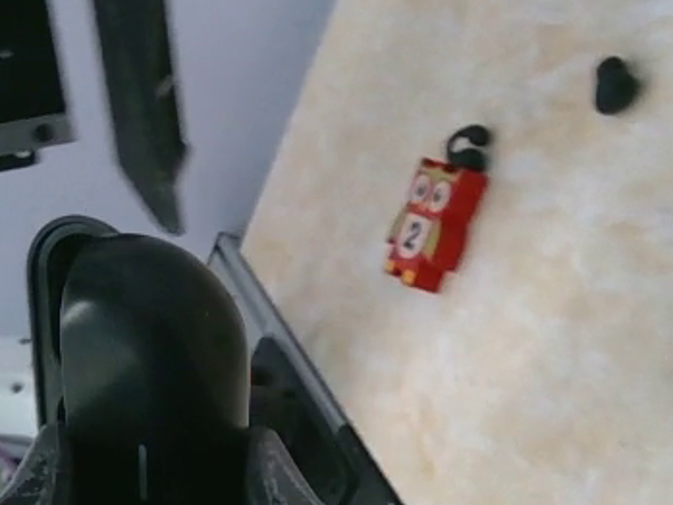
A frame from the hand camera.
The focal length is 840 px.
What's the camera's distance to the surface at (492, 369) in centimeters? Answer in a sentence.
The distance from the camera to the surface at (492, 369) is 42.5 centimeters.
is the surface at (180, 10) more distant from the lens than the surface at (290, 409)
Yes
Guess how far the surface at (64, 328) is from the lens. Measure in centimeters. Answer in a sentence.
The distance from the camera to the surface at (64, 328) is 12.2 centimeters.
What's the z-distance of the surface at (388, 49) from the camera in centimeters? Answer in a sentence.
The image puts the surface at (388, 49) at a depth of 62.7 centimeters.
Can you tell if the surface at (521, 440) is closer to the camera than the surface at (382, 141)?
Yes
